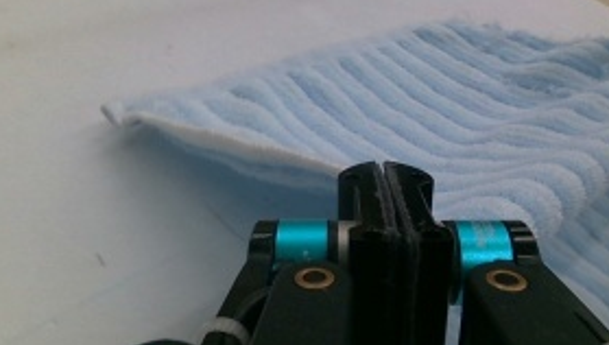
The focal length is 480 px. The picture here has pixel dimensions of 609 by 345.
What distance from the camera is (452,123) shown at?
0.241 m

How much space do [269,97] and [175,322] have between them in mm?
121

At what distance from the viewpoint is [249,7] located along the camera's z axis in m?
0.304

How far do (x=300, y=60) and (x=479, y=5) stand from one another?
0.203 meters

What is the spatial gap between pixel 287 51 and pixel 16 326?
0.631 ft

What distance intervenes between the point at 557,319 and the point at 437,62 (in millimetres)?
237

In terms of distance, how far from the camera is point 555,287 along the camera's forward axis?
2.74 inches

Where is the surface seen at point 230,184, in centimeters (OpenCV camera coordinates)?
(-3.0, 0.5, 19.9)

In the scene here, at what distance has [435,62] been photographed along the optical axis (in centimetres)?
27.8

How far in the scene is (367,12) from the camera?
13.22 inches

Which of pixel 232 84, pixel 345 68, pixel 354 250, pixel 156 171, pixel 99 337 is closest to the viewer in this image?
pixel 354 250

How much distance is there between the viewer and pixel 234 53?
266 mm

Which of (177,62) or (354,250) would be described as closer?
(354,250)

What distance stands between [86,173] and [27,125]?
0.119ft

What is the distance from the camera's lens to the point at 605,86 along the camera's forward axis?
230 millimetres

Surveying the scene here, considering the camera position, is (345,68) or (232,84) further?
(345,68)

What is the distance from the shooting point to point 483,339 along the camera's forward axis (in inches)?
2.60

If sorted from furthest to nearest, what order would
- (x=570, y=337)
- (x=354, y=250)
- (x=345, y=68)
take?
(x=345, y=68), (x=354, y=250), (x=570, y=337)

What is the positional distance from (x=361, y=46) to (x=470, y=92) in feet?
0.235

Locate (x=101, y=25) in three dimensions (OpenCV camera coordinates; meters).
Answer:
(-0.107, -0.078, 0.259)

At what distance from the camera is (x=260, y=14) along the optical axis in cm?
30.1

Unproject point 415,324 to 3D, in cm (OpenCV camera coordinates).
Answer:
(1.9, 2.6, 8.0)

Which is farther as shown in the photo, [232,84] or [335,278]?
[232,84]
